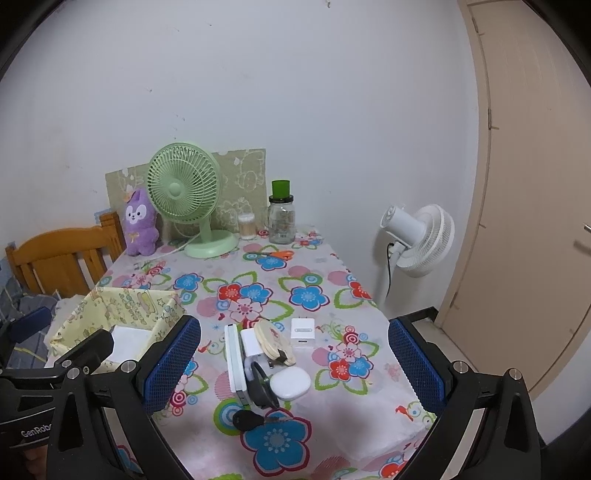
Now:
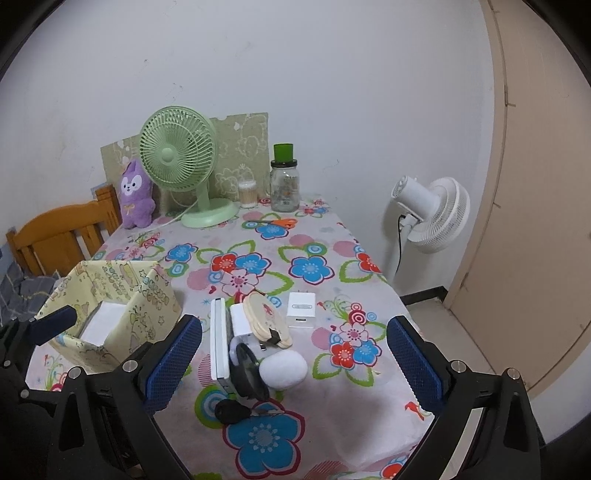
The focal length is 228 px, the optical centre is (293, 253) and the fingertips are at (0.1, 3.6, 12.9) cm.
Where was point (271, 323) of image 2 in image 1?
[279, 344]
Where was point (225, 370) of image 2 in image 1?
[243, 384]
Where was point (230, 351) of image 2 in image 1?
[245, 368]
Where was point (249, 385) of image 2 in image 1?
[264, 396]
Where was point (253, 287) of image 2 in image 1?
[258, 314]
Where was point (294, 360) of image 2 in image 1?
[298, 375]
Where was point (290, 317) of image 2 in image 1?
[293, 339]
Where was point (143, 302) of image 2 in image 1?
[166, 327]
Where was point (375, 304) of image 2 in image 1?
[366, 326]
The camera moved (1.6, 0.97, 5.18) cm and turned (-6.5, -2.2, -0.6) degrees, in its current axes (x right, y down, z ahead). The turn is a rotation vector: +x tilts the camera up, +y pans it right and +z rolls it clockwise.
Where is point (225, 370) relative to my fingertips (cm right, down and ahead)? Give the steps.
In image 1: (243, 384)
Lens distortion: noticeable, but triangulation still works here
Corrected for the turn = (243, 384) rotated by (6.5, 2.2, 0.6) degrees = (253, 350)
Parallax in x = 253 − 225 = 28 px
Pixels from centre = 253 − 293 = -40 px
Depth = (focal length × move right − pixels from centre × move ahead) / parallax = (228 × 1.6 − (-40) × 5.18) / 28 = (364.8 − (-207.2)) / 28 = 572 / 28 = 20.4 cm
Right of the camera ≈ -6.9 cm
Down from the camera ≈ 12.0 cm
From the fingertips = (right, down, depth) − fingertips = (-6.9, 12.0, 20.4) − (0.1, 3.6, 12.9) = (-7.0, 8.4, 7.5) cm
Would the fingertips close on that exact spot? no
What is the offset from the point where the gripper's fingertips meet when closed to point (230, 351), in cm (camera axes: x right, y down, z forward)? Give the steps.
In image 1: (245, 368)
Lens distortion: noticeable, but triangulation still works here
Corrected for the turn = (245, 368) rotated by (6.5, 2.2, 0.6) degrees = (255, 336)
Parallax in x = 255 − 230 = 25 px
Pixels from centre = 255 − 293 = -38 px
Depth = (focal length × move right − pixels from centre × move ahead) / parallax = (228 × 1.6 − (-38) × 5.18) / 25 = (364.8 − (-196.84)) / 25 = 561.64 / 25 = 22.5 cm
Right of the camera ≈ -6.9 cm
Down from the camera ≈ 10.7 cm
From the fingertips = (right, down, depth) − fingertips = (-6.9, 10.7, 22.5) − (0.1, 3.6, 12.9) = (-7.0, 7.1, 9.6) cm
Would the fingertips close on that exact spot? no
